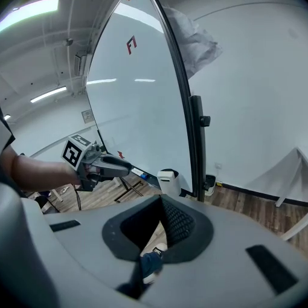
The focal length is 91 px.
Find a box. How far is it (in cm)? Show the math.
Pixel: (169, 180)
Opposite edges: (159, 184), (179, 181)
Apparent size = sqrt((179 - 159)**2 + (184 - 181)**2) = 20 px
True size ~ 6.9 cm
Distance = focal length * true size / apparent size = 91 * 6.9 / 20 = 31.4 cm
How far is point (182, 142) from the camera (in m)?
0.255
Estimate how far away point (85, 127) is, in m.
3.480
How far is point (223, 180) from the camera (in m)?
1.096
